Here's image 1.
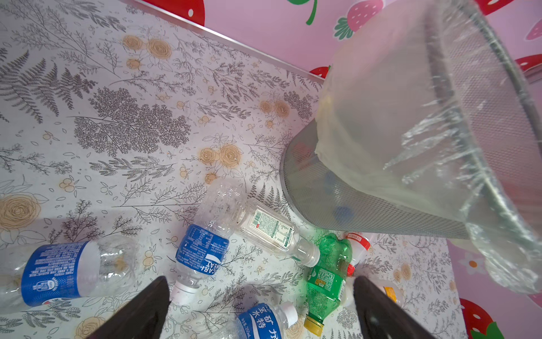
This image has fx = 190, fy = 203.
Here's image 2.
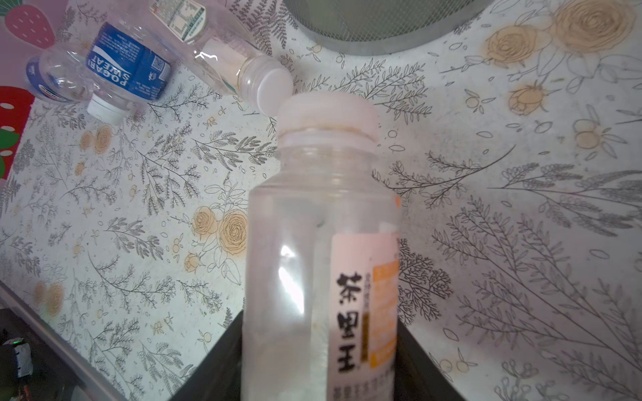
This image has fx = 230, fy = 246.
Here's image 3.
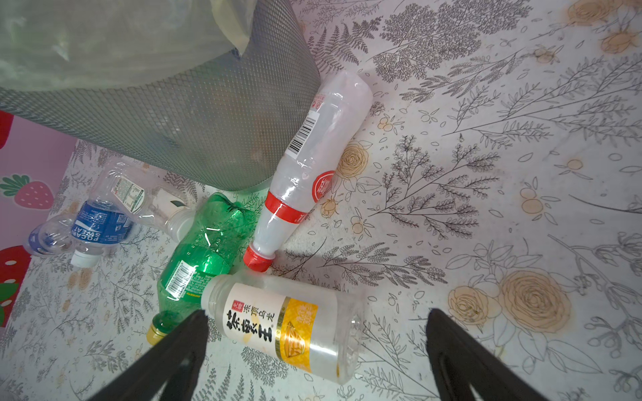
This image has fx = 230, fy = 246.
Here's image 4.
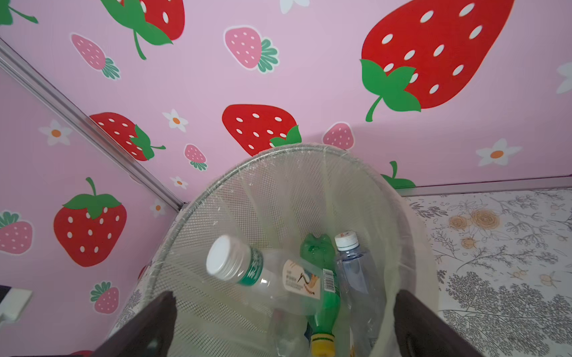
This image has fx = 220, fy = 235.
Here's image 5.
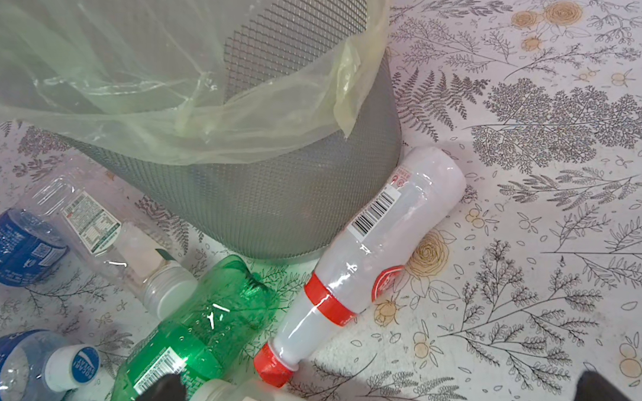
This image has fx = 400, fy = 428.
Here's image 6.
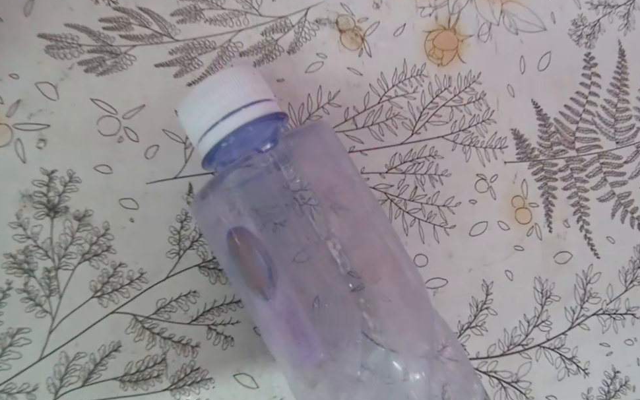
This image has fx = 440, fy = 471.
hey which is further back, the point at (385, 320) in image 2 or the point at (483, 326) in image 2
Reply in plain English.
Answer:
the point at (483, 326) in image 2
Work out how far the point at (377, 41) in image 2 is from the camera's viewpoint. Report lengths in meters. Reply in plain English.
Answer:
0.171 meters.
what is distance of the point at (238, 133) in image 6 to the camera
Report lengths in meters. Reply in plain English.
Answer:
Maybe 0.145 meters.
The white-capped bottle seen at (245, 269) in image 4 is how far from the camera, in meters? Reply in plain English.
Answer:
Its depth is about 0.245 meters.
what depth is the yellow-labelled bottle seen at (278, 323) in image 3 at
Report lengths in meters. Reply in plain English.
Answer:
The camera is 0.172 meters from the yellow-labelled bottle seen at (278, 323) in image 3.
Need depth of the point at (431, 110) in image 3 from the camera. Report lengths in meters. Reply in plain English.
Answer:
0.231 meters.
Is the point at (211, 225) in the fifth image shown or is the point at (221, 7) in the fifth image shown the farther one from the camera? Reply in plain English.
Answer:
The more distant is the point at (211, 225) in the fifth image shown.
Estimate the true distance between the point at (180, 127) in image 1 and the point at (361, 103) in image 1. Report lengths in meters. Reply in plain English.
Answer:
It's about 0.285 meters.
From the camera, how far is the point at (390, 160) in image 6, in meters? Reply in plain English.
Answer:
Roughly 0.197 meters.
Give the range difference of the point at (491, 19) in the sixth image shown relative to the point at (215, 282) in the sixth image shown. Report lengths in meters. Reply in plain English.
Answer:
My estimate is 0.048 meters.
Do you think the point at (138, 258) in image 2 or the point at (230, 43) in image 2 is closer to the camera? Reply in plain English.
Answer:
The point at (230, 43) in image 2 is closer.
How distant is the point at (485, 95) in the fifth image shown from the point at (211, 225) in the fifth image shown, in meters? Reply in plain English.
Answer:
Close to 0.284 meters.
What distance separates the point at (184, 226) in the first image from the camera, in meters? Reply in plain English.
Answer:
0.301 meters, roughly.
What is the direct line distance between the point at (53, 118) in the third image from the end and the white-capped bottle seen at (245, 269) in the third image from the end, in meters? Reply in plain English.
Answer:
Estimated: 0.687 meters.
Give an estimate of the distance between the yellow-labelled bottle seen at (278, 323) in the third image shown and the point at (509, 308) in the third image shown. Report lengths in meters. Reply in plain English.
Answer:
Best guess: 0.172 meters.
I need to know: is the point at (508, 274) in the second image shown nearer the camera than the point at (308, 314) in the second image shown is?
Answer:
no
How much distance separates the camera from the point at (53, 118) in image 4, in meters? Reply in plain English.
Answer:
0.574 meters, roughly.
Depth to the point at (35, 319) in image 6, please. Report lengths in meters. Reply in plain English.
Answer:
0.161 meters from the camera.
